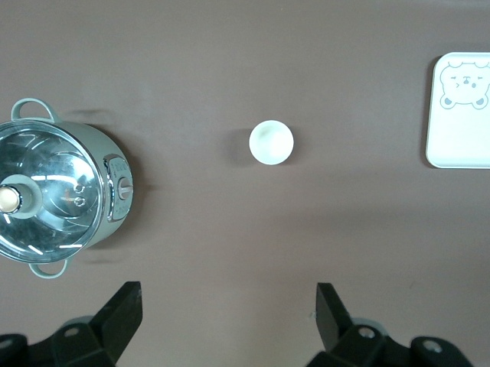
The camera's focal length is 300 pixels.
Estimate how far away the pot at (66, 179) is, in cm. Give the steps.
True size: about 25.8 cm
Edges: (66, 121), (66, 268)
Size in pixels = 268 - 121 = 147 px
Depth = focal length * true size / size in pixels = 300 * 25.8 / 147 = 52.7 cm
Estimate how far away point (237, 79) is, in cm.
58.5
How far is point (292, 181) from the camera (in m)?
0.611
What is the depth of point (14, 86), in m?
0.596
